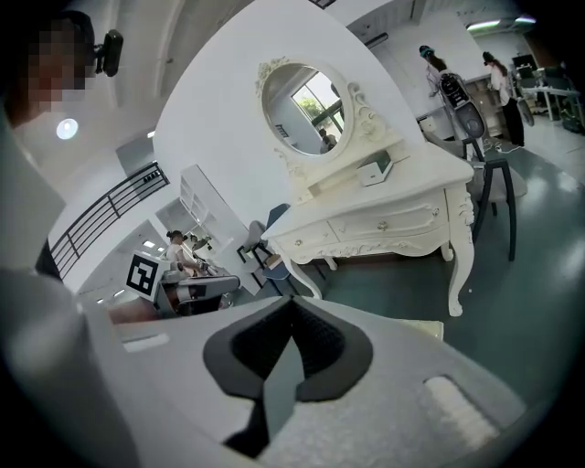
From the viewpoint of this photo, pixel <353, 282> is 41.7 inches away.
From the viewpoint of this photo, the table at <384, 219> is 15.1 inches away.
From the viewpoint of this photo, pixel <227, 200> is 68.8 inches away.
